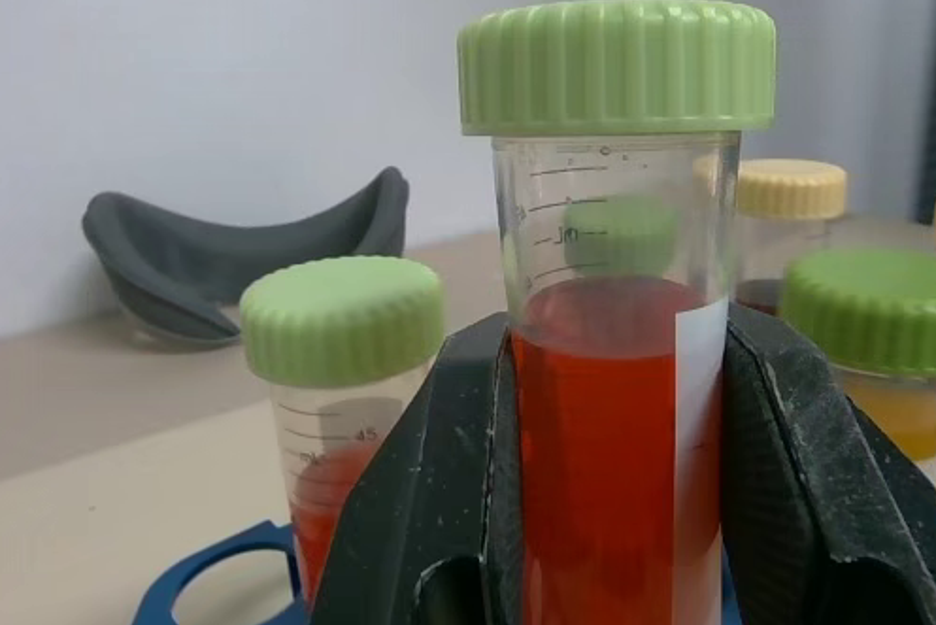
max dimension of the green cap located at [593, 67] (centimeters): 3.1
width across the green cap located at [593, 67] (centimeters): 1.1
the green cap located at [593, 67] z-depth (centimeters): 6.6
